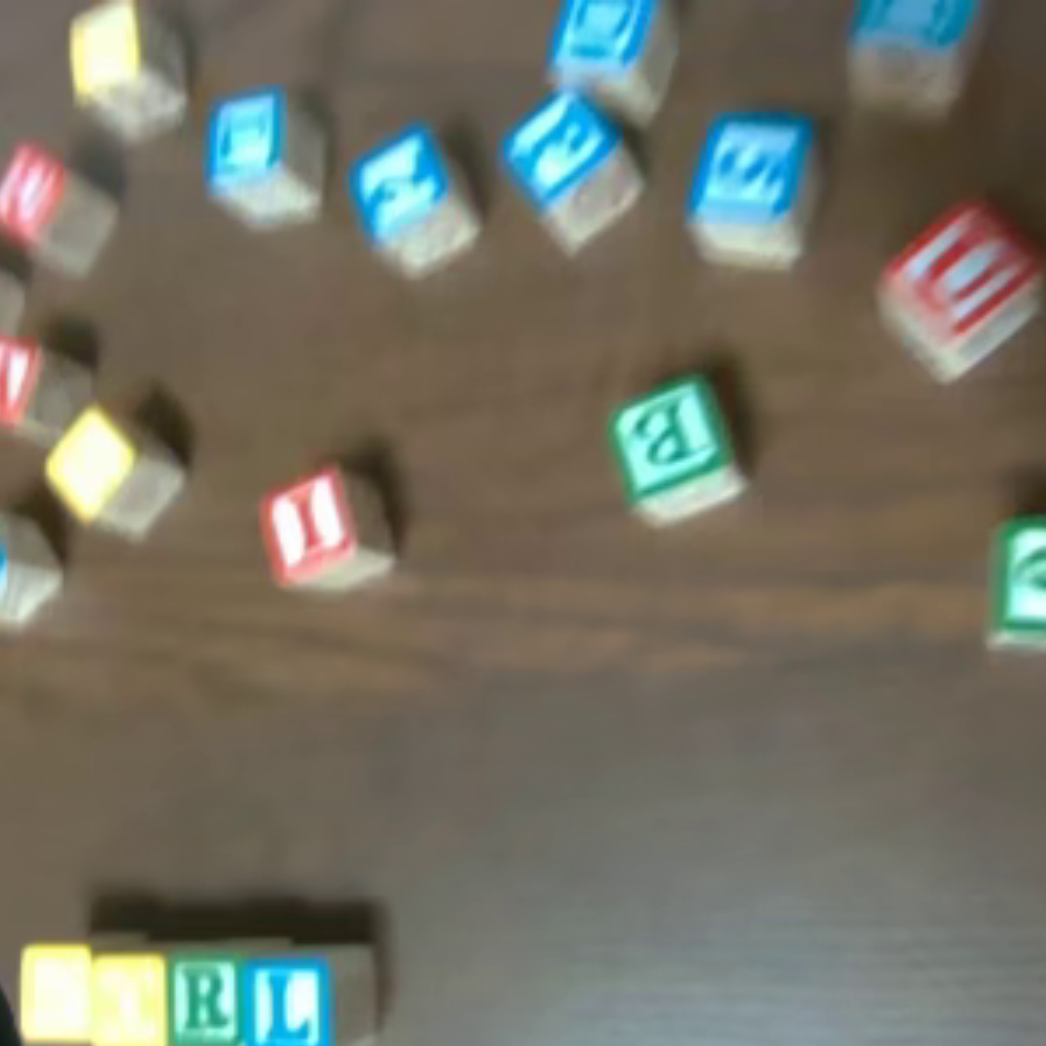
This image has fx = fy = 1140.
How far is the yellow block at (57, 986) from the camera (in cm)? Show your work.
True size: about 3.2 cm
Opposite edges: (57, 946), (57, 1044)
Size in pixels = 1044 - 946 = 98 px
Depth = focal length * true size / size in pixels = 1140 * 3.2 / 98 = 37.2 cm
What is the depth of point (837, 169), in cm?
35.4
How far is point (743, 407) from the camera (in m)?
0.355
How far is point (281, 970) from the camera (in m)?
0.351
